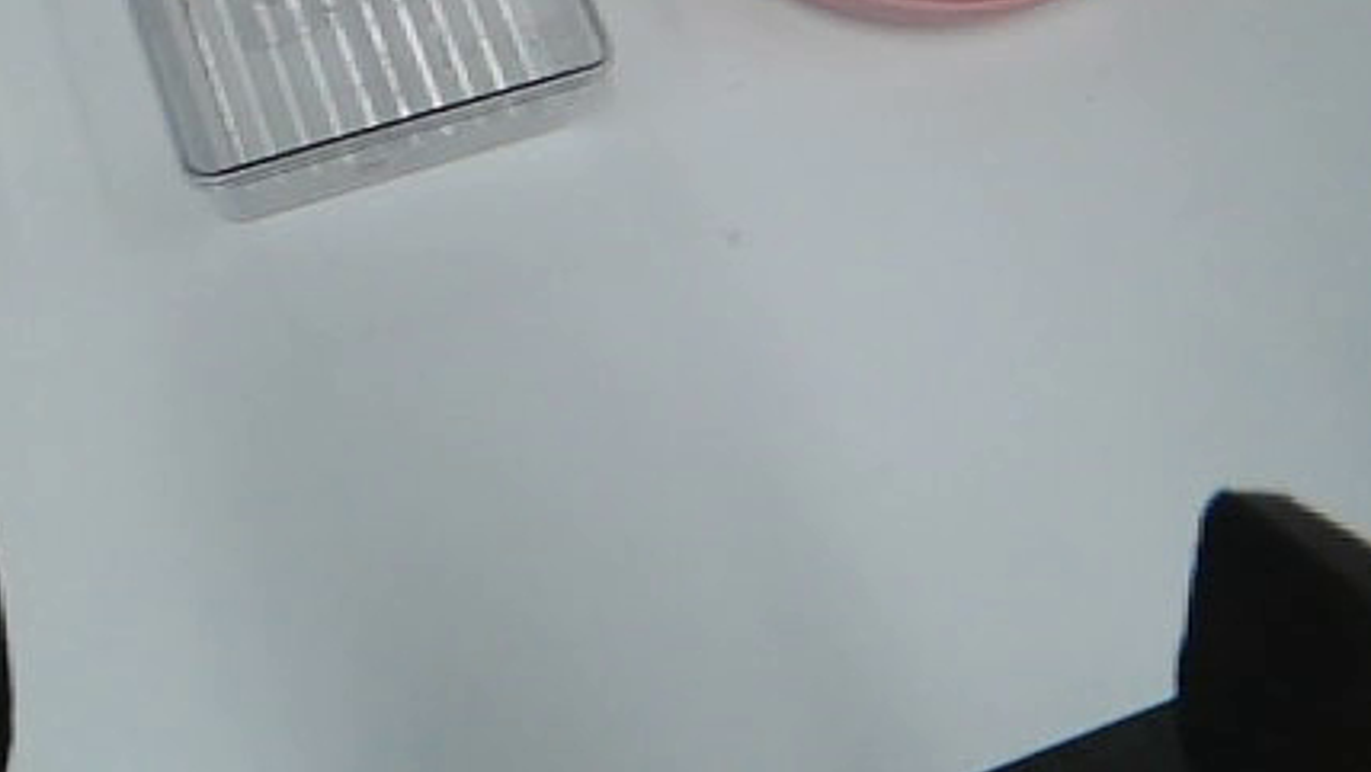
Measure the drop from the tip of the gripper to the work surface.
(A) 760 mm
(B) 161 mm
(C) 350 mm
C
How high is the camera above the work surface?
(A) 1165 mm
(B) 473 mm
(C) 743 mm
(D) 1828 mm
B
